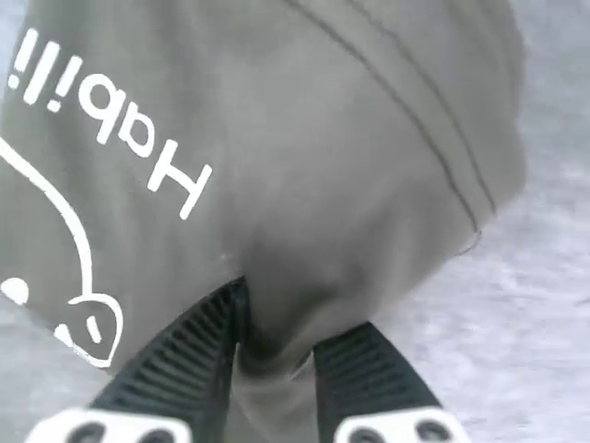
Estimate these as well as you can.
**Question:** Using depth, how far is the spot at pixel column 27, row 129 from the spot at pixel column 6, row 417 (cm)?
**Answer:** 14.8 cm or so.

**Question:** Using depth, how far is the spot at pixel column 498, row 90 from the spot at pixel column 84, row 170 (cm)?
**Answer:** 14.5 cm or so.

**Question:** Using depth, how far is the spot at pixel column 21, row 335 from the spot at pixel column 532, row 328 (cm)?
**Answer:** 22.9 cm or so.

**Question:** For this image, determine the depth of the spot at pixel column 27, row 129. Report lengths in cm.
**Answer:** 14.1 cm.

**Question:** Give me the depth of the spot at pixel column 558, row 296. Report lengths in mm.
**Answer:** I'd estimate 187 mm.

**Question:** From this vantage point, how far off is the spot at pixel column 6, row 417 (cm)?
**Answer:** Maybe 20.0 cm.

